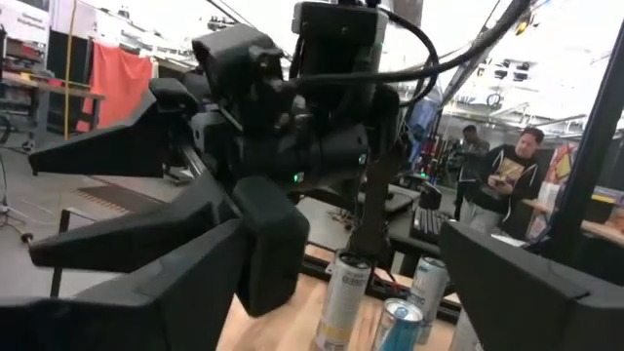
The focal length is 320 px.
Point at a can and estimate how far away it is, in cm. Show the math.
Pixel: (402, 315)
Edges: (378, 323), (417, 333)
Size in pixels = √((417 - 378)² + (333 - 323)²) = 40 px
True size ≈ 5.0 cm
Depth = focal length · true size / size in pixels = 320 · 5.0 / 40 = 40.0 cm
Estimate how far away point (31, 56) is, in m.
4.164
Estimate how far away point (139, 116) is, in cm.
20.2
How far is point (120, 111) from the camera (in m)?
4.907
